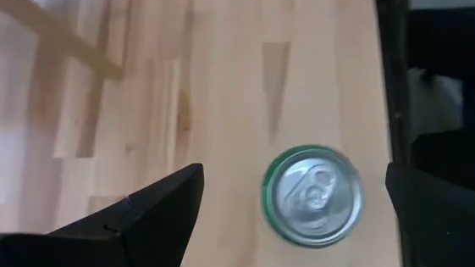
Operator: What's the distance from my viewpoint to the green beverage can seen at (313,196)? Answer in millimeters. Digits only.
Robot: 162
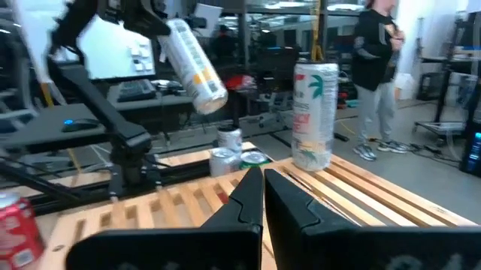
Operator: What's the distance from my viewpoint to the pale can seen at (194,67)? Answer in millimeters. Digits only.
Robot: 393
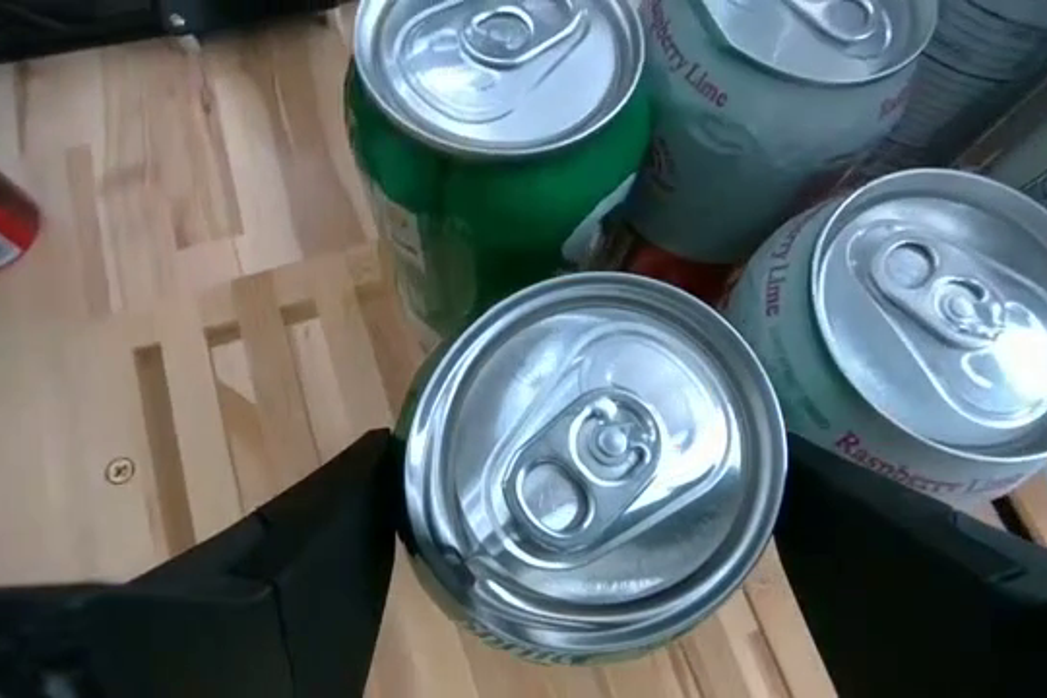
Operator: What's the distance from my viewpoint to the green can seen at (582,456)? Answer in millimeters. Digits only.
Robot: 86
